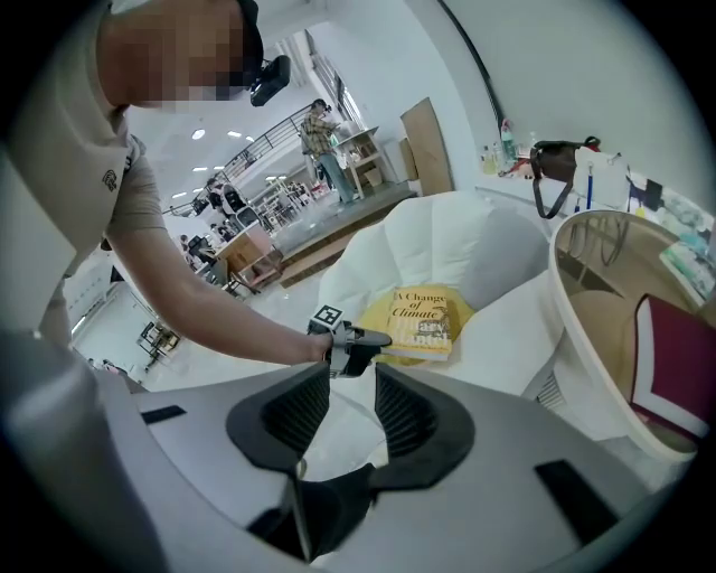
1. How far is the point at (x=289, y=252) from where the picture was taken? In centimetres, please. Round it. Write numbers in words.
two hundred nine centimetres
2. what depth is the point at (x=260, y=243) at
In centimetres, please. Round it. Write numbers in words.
one hundred eighty-seven centimetres
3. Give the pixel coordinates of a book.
(x=424, y=320)
